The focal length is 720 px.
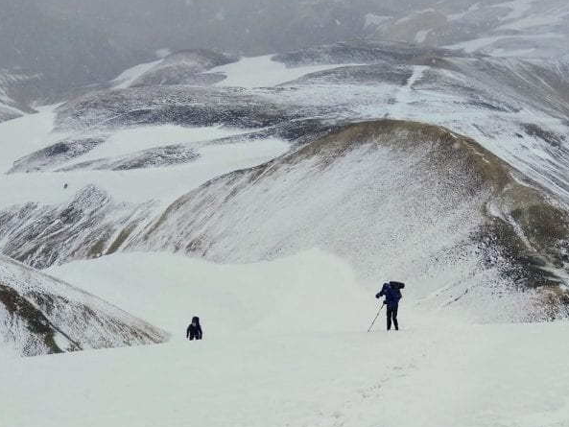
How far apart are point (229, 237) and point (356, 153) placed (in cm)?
1252

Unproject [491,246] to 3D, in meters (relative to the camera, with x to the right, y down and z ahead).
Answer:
(12.89, 2.00, 43.83)

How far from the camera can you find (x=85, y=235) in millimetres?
73891

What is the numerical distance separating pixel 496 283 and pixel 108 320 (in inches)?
835

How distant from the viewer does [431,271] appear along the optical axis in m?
44.2

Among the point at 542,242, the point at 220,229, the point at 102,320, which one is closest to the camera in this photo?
the point at 102,320

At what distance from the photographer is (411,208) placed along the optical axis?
165ft

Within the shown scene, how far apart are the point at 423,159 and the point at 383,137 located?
5667 mm

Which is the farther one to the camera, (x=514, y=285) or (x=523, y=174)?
(x=523, y=174)

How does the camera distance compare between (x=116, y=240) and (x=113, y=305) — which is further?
(x=116, y=240)

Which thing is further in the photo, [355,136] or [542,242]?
[355,136]

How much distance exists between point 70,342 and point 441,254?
2338cm

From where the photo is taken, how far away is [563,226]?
45129 mm

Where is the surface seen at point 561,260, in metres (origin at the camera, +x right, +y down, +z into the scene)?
(16.91, 2.83, 42.41)

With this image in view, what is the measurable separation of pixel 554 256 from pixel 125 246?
126ft

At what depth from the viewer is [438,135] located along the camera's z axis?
2205 inches

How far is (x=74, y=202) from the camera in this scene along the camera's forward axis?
270ft

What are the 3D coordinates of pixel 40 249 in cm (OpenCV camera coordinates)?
(-2381, 371, 7561)

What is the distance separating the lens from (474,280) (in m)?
41.8

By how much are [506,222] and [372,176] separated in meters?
12.9

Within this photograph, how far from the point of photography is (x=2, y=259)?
118 ft

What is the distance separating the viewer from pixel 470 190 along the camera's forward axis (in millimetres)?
49645

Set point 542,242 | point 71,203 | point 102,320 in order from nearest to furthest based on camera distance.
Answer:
1. point 102,320
2. point 542,242
3. point 71,203
